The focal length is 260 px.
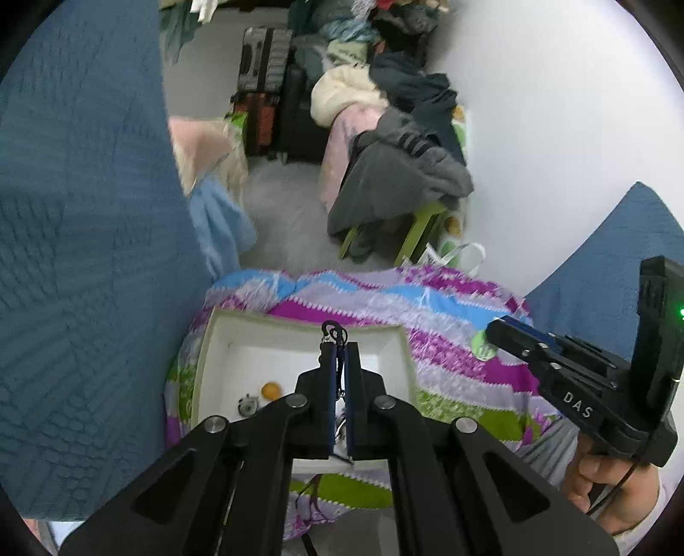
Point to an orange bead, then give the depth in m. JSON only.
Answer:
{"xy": [271, 390], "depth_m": 0.322}

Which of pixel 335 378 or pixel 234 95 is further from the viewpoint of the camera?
pixel 234 95

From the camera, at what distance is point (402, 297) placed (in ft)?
1.559

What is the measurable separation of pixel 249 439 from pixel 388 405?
44 millimetres

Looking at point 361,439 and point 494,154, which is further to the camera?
point 494,154

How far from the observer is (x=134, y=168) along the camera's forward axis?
156 mm

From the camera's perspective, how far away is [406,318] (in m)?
0.453

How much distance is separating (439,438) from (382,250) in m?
1.152

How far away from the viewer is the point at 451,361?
432 mm

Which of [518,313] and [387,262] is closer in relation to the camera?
[518,313]

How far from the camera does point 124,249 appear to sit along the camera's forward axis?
160mm

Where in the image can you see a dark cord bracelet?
(334,332)

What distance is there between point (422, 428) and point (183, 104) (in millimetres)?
2382

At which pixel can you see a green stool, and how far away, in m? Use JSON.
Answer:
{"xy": [421, 222], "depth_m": 0.782}

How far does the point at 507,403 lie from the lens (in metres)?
0.387

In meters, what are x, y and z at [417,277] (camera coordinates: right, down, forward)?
(0.185, -0.011, 0.601)

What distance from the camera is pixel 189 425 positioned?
0.201 metres

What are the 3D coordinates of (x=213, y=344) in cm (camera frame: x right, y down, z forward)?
(-15.3, 7.7, 29.0)

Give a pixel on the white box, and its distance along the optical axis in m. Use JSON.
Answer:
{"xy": [222, 342], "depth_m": 0.330}

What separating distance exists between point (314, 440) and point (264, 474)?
20mm

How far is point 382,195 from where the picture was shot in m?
0.763
